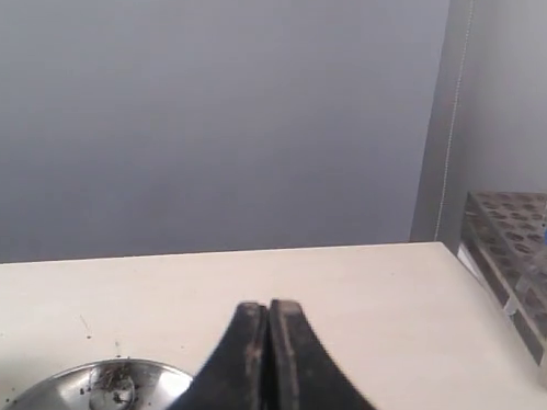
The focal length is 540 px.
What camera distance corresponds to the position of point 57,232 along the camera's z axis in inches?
40.47

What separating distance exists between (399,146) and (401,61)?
0.16 m

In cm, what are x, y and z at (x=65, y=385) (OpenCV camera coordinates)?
(-19.0, 16.5, 50.0)

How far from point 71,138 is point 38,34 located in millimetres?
180

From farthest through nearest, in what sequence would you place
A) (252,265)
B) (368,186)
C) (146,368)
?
(368,186) → (252,265) → (146,368)

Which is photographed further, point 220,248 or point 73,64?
point 220,248

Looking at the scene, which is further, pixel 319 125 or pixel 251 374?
pixel 319 125

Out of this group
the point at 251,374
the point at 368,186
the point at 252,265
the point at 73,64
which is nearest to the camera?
the point at 251,374

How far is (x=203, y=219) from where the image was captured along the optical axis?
1.06 meters

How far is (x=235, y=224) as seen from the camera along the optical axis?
1.07 m

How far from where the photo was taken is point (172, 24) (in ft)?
3.00

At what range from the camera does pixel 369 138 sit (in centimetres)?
103.1

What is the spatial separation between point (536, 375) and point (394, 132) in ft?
1.89

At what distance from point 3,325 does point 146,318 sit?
0.500 feet

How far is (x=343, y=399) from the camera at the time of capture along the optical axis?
0.08m

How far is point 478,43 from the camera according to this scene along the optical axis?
3.124 feet

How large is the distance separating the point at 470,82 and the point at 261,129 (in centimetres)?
38.7

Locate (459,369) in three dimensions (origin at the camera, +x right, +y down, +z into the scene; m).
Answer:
(0.188, 0.166, 0.553)

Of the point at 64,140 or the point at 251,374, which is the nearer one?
the point at 251,374

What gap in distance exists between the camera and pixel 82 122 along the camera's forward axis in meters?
0.96

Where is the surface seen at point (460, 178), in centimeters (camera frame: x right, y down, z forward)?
(35.2, -5.1, 102.0)

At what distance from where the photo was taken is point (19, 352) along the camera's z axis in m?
0.56

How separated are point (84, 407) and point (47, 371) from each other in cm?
7.4
